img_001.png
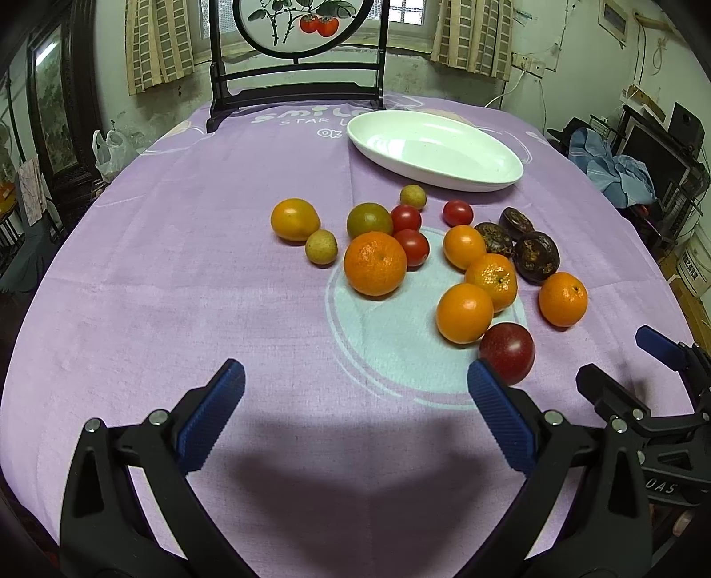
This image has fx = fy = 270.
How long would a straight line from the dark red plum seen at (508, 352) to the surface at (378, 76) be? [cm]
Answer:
53
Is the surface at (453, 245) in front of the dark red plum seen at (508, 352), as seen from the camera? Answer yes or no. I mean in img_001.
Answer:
no
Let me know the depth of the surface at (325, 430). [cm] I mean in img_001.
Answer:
14
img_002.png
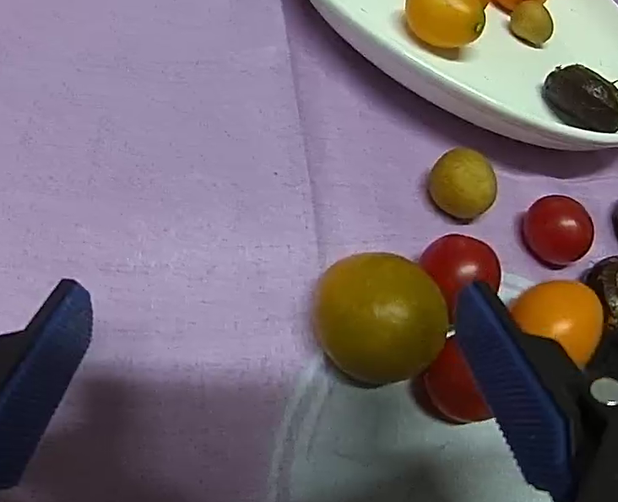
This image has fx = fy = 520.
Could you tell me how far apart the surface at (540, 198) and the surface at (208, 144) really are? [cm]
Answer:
14
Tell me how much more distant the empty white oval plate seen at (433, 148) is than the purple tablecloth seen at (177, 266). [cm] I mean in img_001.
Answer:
16
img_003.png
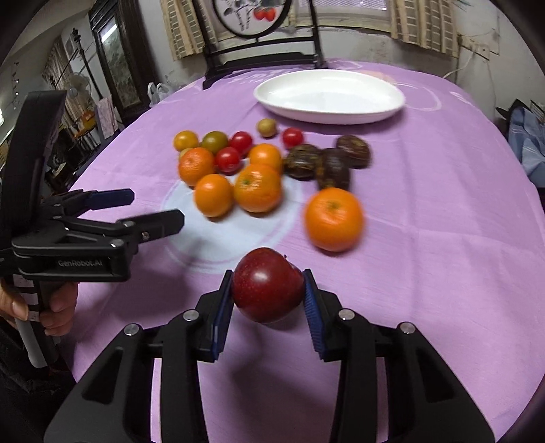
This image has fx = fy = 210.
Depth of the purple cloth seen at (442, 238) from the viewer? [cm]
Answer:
13
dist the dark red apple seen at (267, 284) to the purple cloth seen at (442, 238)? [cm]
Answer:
15
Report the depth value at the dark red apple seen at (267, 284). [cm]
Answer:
9
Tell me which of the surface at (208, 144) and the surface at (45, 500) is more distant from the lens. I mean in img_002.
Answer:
surface at (208, 144)
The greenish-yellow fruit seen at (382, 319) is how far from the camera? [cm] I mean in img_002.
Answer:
14
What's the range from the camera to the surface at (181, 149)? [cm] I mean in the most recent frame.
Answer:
26
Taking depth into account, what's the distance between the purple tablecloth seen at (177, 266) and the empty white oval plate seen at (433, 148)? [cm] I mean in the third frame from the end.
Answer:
37
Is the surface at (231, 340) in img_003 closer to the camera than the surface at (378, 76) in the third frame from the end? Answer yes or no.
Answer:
yes
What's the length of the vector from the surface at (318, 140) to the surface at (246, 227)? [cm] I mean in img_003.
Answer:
15
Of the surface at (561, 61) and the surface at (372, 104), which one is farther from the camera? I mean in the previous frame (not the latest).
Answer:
surface at (561, 61)
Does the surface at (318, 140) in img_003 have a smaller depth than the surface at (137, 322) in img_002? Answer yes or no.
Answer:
no
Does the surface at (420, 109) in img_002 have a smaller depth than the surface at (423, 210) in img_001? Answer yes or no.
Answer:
yes
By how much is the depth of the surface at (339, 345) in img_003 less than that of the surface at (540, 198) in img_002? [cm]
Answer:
14
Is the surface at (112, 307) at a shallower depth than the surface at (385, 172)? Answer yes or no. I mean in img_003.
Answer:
yes
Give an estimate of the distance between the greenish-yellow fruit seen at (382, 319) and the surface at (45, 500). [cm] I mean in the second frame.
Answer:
11
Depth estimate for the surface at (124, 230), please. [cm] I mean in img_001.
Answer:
23
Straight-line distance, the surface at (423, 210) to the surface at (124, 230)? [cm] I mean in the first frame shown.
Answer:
34
